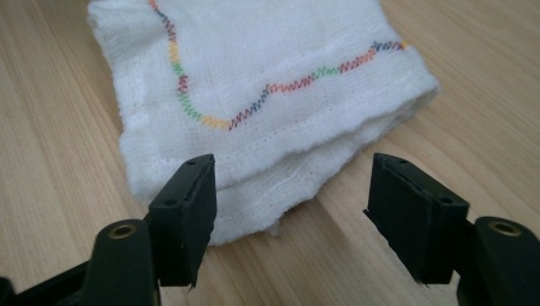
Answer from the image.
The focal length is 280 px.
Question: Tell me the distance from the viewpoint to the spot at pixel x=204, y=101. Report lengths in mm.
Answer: approx. 120 mm

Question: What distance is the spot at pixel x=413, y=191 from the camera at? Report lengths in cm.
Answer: approx. 7.5 cm

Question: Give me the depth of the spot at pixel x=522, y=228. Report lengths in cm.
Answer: approx. 6.3 cm

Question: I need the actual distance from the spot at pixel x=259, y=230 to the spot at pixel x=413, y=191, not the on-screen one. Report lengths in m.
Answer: approx. 0.063 m

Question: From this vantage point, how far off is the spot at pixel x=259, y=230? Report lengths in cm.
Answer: approx. 11.5 cm

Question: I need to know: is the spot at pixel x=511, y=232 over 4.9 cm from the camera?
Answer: yes

